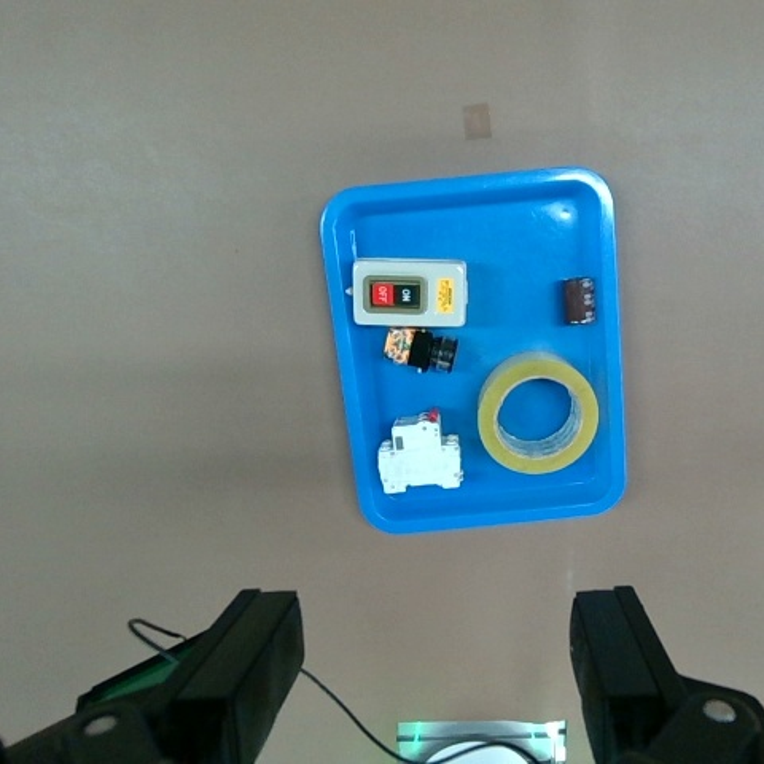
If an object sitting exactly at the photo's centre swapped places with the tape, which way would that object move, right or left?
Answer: right
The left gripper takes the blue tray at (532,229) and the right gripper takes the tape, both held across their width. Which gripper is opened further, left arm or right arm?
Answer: left arm
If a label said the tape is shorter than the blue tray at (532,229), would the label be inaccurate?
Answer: no
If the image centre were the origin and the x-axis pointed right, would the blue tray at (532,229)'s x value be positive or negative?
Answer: positive
